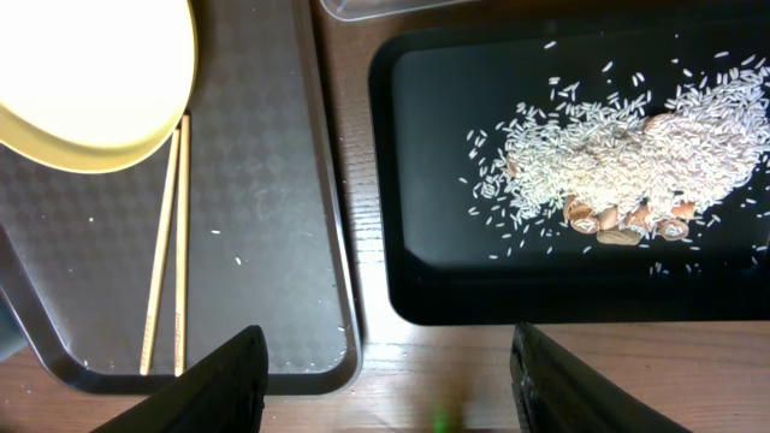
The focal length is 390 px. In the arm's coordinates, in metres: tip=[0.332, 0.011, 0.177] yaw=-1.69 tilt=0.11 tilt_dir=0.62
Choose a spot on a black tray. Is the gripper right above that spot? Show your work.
Black tray: at (452, 76)
Where the gripper would land: (403, 174)
Offset right in the picture ≈ 0.030 m
Offset up in the picture ≈ 0.064 m
Picture right, in the arm's axes = (cos(yaw), sin(yaw)) = (cos(-1.69), sin(-1.69)) = (-0.119, -0.993)
Picture up, in the arm's axes = (-sin(yaw), cos(yaw)) = (0.993, -0.119)
Move = offset right × picture right + offset up × picture up = 0.030 × (-0.119, -0.993) + 0.064 × (0.993, -0.119) = (0.060, -0.037) m
New position = tip + move = (0.332, 0.011) + (0.060, -0.037) = (0.392, -0.026) m
Distance to move = √(0.060² + (-0.037)²) = 0.070 m
Lined up (within 0.02 m)? 0.070 ≥ 0.02, so no
